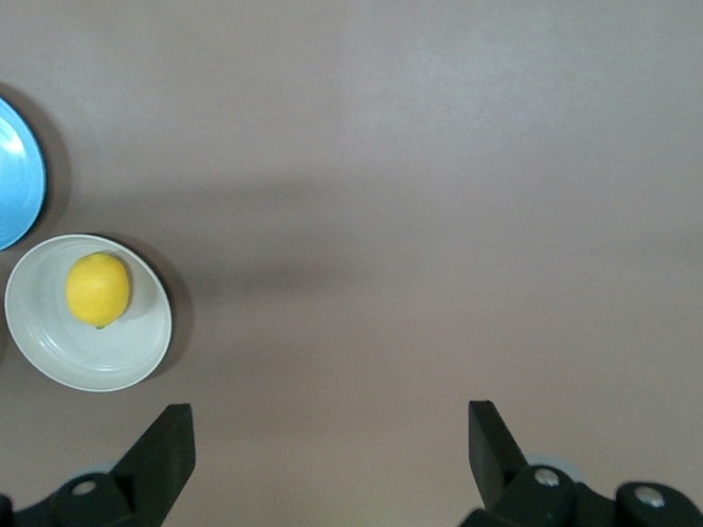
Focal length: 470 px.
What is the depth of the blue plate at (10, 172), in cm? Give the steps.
Actual size ≈ 15.5 cm
Edges: (9, 107), (9, 245)
Size in the image = 245 - 107 = 138 px
Distance from the camera = focal length × actual size / size in the image = 470 × 15.5 / 138 = 52.8 cm
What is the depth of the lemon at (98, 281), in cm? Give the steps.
Actual size ≈ 8.6 cm
Edges: (98, 252), (98, 327)
Size in the image = 327 - 252 = 75 px
Distance from the camera = focal length × actual size / size in the image = 470 × 8.6 / 75 = 53.9 cm
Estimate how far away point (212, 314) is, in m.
0.574
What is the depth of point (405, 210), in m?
0.537
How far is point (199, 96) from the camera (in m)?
0.515
